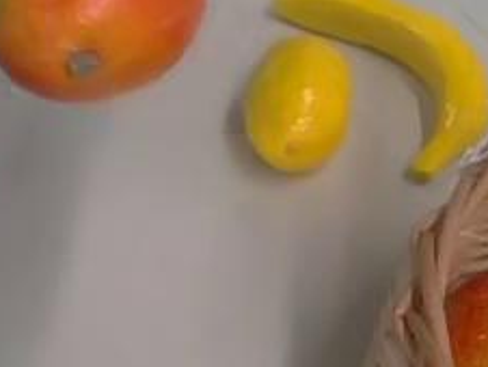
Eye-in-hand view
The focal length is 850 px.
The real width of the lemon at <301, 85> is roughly 2 inches.
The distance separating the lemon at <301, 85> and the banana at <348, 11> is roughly 3 inches.
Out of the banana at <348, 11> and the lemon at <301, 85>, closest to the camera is the lemon.
